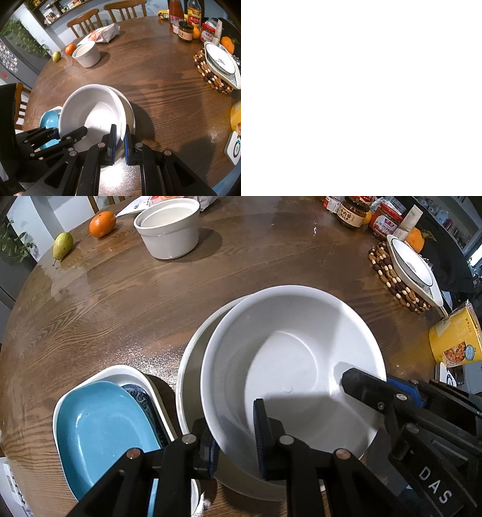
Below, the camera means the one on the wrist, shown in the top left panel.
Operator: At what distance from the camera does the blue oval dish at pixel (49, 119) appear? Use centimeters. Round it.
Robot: 23 cm.
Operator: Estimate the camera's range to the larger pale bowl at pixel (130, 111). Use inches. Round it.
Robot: 5 in.
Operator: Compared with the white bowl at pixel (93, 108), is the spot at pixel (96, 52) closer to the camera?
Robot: Nope.
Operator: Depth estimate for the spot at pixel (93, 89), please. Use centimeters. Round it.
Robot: 14 cm.
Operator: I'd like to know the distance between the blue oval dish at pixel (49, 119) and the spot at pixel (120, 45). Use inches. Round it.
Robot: 13 in.
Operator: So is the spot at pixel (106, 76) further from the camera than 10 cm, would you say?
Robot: Yep.
